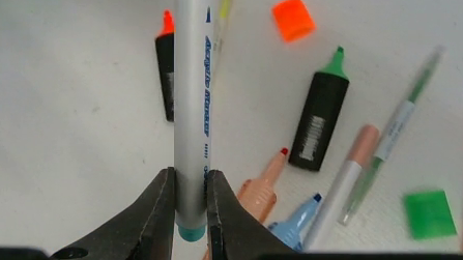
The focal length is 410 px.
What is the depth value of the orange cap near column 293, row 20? Roughly 32.6 cm from the viewpoint.
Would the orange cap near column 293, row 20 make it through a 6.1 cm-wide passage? Yes
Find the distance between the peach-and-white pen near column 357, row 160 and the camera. 29.3 cm, roughly.
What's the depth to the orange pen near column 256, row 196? The orange pen near column 256, row 196 sits about 29.3 cm away.
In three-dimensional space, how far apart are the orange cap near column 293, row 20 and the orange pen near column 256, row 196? About 14.4 cm apart.
